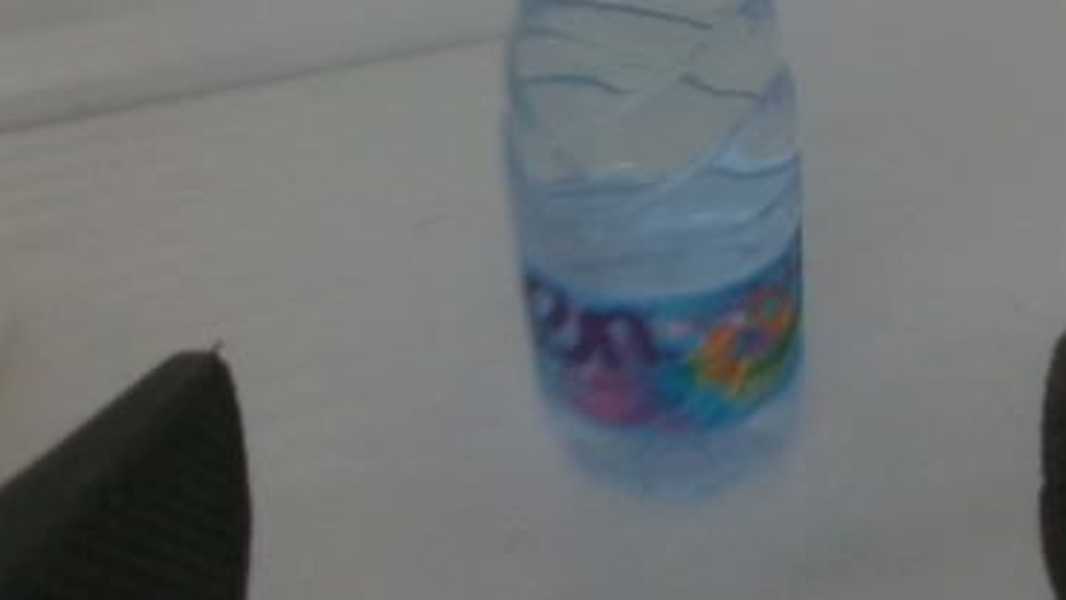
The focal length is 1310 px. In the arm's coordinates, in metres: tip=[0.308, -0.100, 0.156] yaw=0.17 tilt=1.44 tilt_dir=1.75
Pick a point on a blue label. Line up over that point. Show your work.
Blue label: pixel (670, 363)
Going straight down, the gripper lands: below the image
Error right in the image ≈ 0.005 m
Error up in the image ≈ 0.131 m
Image right, in the arm's axes = (cos(yaw), sin(yaw)) = (cos(0.17), sin(0.17)) = (0.986, 0.169)
Image up, in the arm's axes = (-sin(yaw), cos(yaw)) = (-0.169, 0.986)
Move = error right × image right + error up × image up = 0.005 × (0.986, 0.169) + 0.131 × (-0.169, 0.986) = (-0.017, 0.130) m
Goal = tip + move = (0.308, -0.100) + (-0.017, 0.130) = (0.291, 0.030) m
Length of the move = √((-0.017)² + 0.130²) = 0.131 m
Lined up already (within 0.02 m)? 0.131 ≥ 0.02, so no
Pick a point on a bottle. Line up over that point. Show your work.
Bottle: pixel (650, 102)
Going straight down, the gripper lands: below the image
Error right in the image ≈ 0.004 m
Error up in the image ≈ 0.138 m
Image right, in the arm's axes = (cos(yaw), sin(yaw)) = (cos(0.17), sin(0.17)) = (0.986, 0.169)
Image up, in the arm's axes = (-sin(yaw), cos(yaw)) = (-0.169, 0.986)
Move = error right × image right + error up × image up = 0.004 × (0.986, 0.169) + 0.138 × (-0.169, 0.986) = (-0.019, 0.137) m
Goal = tip + move = (0.308, -0.100) + (-0.019, 0.137) = (0.289, 0.037) m
Length of the move = √((-0.019)² + 0.137²) = 0.138 m
Lined up already (within 0.02 m)? 0.138 ≥ 0.02, so no
